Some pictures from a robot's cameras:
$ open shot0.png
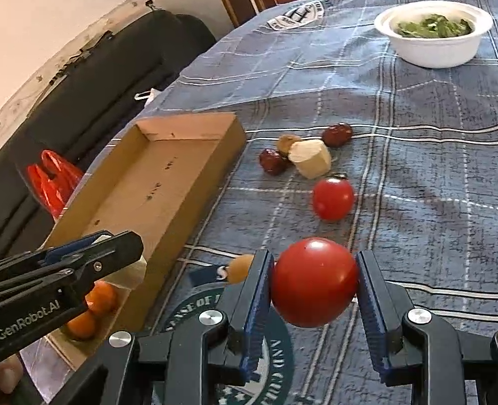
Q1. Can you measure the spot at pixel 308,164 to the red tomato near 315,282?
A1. 17.1 cm

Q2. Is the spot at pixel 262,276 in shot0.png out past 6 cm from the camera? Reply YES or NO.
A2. YES

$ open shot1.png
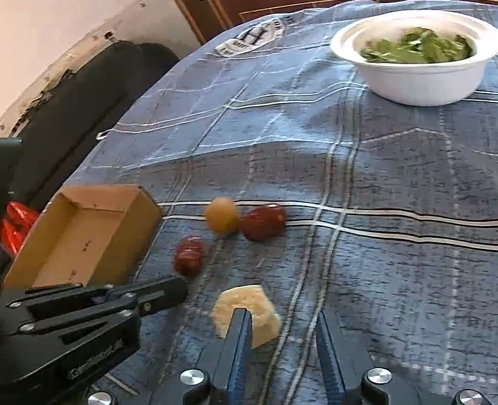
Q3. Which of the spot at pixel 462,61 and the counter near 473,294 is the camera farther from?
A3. the spot at pixel 462,61

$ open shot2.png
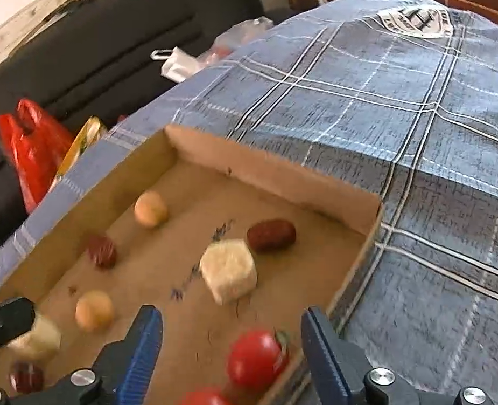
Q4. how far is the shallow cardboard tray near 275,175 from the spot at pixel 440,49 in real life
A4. 30.9 cm

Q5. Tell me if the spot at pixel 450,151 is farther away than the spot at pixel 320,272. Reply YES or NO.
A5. YES

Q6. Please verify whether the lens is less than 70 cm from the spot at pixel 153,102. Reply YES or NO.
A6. YES

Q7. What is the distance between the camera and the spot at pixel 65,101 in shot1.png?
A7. 106.1 cm

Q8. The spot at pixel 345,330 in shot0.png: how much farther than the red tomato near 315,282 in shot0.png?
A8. 7.6 cm

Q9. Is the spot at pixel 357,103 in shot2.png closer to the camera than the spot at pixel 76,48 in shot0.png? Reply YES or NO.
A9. YES

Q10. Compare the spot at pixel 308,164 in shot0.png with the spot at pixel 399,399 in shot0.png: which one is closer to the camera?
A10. the spot at pixel 399,399 in shot0.png

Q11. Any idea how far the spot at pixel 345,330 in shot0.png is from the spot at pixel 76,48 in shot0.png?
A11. 157.0 cm

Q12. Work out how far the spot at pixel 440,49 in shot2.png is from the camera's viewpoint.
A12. 34.1 cm

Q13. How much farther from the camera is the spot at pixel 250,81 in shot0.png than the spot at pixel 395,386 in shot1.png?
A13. 38.8 cm

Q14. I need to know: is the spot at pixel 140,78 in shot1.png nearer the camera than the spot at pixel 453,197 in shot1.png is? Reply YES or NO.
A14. NO

